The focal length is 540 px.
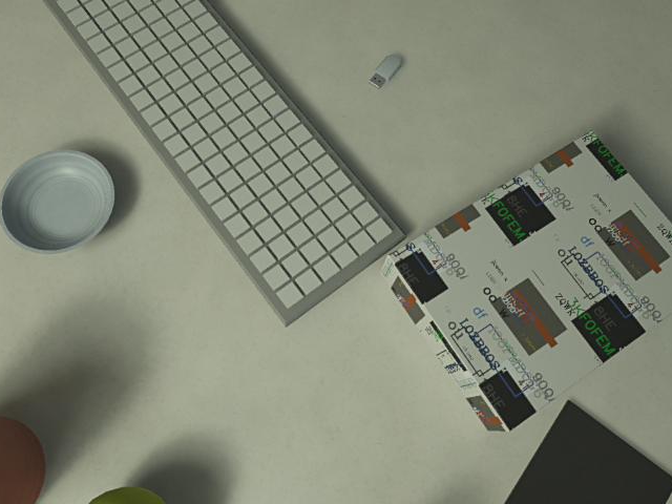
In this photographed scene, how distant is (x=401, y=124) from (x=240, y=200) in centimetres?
17.1

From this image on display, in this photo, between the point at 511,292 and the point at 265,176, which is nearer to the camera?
the point at 511,292

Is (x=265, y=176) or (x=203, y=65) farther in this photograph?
(x=203, y=65)

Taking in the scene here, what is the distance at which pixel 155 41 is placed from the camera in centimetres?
51.8

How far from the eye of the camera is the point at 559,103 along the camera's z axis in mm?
534

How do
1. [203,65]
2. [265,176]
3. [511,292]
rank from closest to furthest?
[511,292]
[265,176]
[203,65]

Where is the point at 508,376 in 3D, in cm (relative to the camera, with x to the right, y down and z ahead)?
(12.6, 9.1, 39.9)

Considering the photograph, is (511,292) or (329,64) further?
(329,64)

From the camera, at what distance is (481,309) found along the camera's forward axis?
413 millimetres

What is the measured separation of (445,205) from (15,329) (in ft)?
1.25

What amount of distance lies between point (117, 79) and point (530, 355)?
0.43 metres

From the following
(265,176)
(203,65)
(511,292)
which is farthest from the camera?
(203,65)

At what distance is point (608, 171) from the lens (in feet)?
1.49

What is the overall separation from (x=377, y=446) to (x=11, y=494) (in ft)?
0.85

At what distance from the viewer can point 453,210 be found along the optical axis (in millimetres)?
494

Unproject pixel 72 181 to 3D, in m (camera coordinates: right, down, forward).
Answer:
(-0.233, -0.063, 0.481)

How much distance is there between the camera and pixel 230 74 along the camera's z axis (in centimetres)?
50.7

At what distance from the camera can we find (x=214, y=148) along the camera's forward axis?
48.3cm

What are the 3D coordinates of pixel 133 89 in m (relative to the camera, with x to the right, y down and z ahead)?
(-0.185, -0.149, 0.498)

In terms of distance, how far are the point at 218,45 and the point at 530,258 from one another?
34.6cm

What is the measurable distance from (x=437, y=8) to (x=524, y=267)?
29.9 centimetres

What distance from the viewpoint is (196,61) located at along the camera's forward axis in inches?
20.07

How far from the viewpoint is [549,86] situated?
1.769ft
